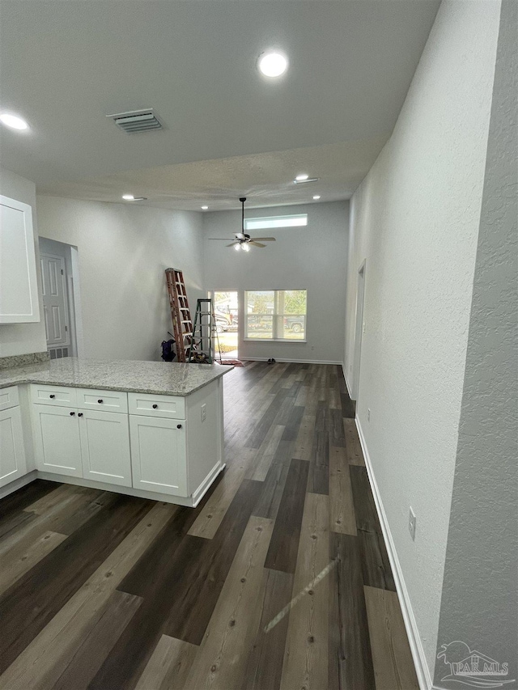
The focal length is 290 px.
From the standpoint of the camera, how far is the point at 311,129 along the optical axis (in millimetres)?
2062

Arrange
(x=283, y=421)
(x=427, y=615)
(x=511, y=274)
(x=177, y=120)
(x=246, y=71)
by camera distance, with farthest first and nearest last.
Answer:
(x=283, y=421) → (x=177, y=120) → (x=246, y=71) → (x=427, y=615) → (x=511, y=274)

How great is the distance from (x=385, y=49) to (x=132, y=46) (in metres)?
1.22

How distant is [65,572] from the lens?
1565 mm

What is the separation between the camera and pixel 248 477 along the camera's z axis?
2.47 meters

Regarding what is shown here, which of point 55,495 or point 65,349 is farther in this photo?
point 65,349

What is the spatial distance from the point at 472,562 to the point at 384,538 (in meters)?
0.99

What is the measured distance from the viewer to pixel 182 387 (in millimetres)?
1956

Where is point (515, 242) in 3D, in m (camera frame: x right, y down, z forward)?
(0.70, -0.28, 0.79)

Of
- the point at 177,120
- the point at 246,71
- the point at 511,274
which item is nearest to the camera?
the point at 511,274

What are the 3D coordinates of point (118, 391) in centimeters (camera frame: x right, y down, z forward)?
(-99, 32, 203)

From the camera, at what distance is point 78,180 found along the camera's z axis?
3.54 metres

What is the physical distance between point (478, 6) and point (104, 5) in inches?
54.5

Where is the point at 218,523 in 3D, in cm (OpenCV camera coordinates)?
(-27, 119, 193)

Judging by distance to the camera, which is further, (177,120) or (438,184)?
(177,120)

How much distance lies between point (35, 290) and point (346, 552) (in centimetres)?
317

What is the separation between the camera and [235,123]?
198 centimetres

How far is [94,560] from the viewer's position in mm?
1636

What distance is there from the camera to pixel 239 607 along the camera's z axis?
1.39m

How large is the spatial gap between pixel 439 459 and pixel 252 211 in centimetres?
732

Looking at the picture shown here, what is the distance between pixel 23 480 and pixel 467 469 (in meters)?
3.01

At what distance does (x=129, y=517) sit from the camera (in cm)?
199
